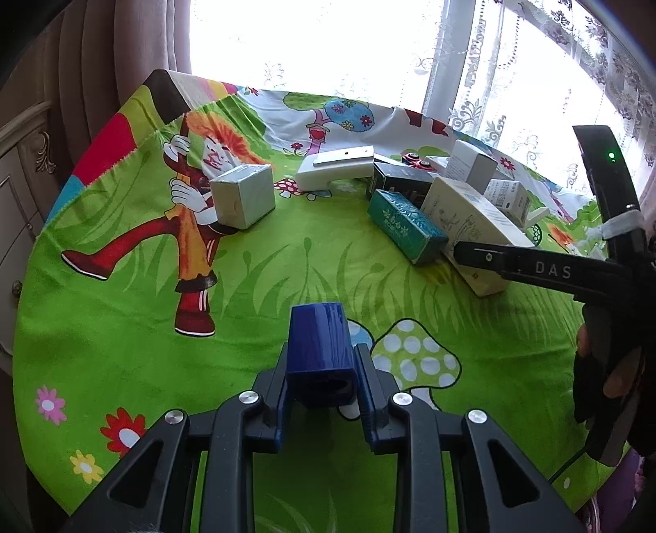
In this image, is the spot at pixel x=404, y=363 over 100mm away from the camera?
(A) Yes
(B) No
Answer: (A) Yes
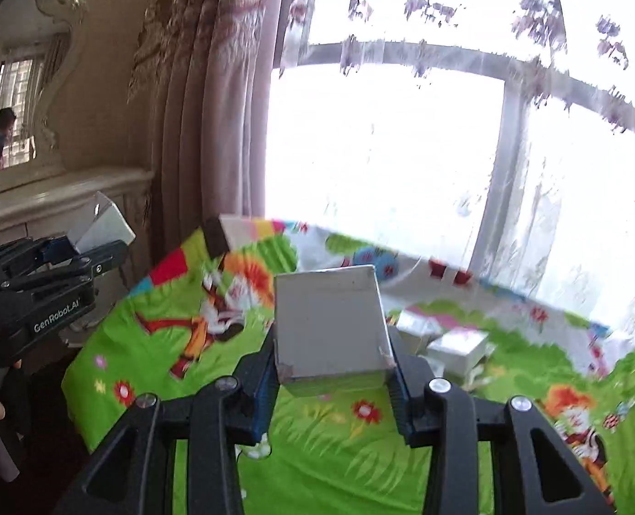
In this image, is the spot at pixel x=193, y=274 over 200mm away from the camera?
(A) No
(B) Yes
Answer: (B) Yes
